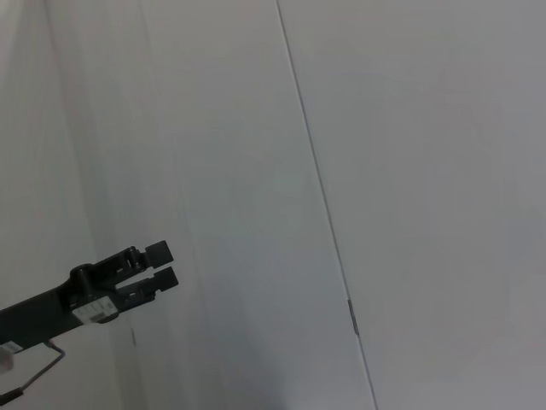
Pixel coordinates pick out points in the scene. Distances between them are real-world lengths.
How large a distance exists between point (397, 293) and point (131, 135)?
37.4 cm

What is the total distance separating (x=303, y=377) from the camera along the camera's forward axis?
0.58 metres

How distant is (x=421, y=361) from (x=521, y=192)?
7.83 inches

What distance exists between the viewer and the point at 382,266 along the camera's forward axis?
550 mm

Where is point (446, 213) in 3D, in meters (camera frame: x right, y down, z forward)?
(0.171, 0.007, 0.528)

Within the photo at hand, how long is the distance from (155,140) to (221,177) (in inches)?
4.06

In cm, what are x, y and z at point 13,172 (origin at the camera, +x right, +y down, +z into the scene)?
(-29.7, -3.7, 58.3)

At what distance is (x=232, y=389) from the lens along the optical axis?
1.979 ft

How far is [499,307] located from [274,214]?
24.9 centimetres

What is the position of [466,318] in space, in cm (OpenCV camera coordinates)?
(18.9, 11.3, 52.6)

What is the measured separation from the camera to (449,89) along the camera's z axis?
49.8 cm

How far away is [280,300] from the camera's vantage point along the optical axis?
0.58 m

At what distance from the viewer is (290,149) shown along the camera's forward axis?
0.56 metres

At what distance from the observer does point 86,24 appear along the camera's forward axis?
2.194 ft

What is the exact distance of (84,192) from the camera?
66.8 centimetres

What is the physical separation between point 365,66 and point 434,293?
24.3 centimetres

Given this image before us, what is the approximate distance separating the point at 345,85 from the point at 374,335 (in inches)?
10.38

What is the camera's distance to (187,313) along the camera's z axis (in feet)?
2.04
